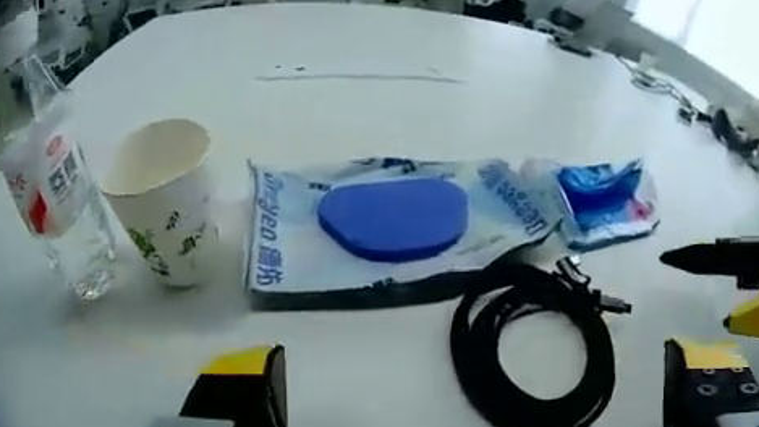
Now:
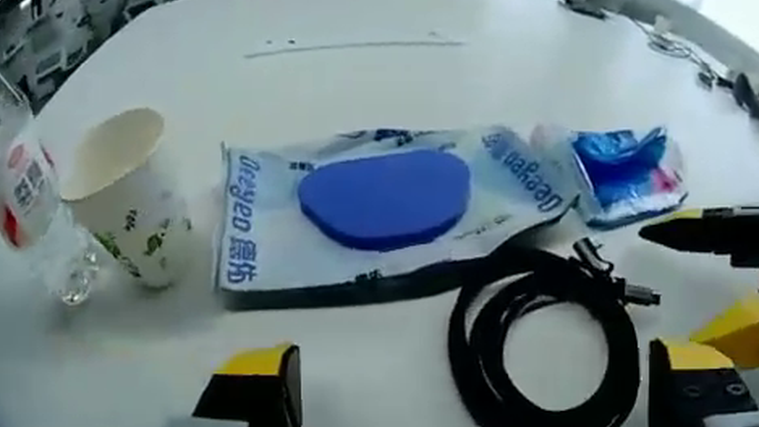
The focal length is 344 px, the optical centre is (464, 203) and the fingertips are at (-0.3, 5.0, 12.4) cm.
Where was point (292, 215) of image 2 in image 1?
[311, 229]
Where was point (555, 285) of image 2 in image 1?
[541, 295]
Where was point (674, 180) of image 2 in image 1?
[647, 209]
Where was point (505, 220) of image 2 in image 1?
[498, 240]
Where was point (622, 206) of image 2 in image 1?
[599, 231]
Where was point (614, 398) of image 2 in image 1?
[594, 388]
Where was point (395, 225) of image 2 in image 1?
[405, 241]
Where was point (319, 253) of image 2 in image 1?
[338, 262]
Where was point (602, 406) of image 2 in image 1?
[585, 395]
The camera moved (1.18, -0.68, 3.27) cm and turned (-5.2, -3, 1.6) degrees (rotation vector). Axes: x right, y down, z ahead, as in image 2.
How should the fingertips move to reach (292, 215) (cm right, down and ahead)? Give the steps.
Match in image 1: (311, 229)
Lens distortion: too large to triangulate
Depth by eye ≈ 18.0 cm
Right of the camera ≈ -10.0 cm
Down from the camera ≈ 0.7 cm
Offset = (right, down, depth) - fingertips = (-10.0, 0.7, 18.0) - (-0.3, 5.0, 12.4) = (-9.7, -4.3, 5.6) cm
Would closing now pinch that exact spot? no
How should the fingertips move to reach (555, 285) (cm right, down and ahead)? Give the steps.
Match in image 1: (541, 295)
Lens distortion: small
Corrected for the turn = (541, 295) rotated by (5.2, 3, -1.6) degrees = (561, 261)
Disparity in y = 261 - 285 = -24 px
Pixels from centre = 261 - 203 = 58 px
Depth = (focal length * move down - pixels from centre * move ahead) / disparity = (344 * (-0.68) - 58 * 3.27) / (-24) = (-233.92 - 189.66) / (-24) = -423.58 / (-24) = 17.6 cm
Right of the camera ≈ 4.9 cm
Down from the camera ≈ 4.4 cm
Offset = (right, down, depth) - fingertips = (4.9, 4.4, 17.6) - (-0.3, 5.0, 12.4) = (5.2, -0.6, 5.2) cm
Would closing now pinch that exact spot? no
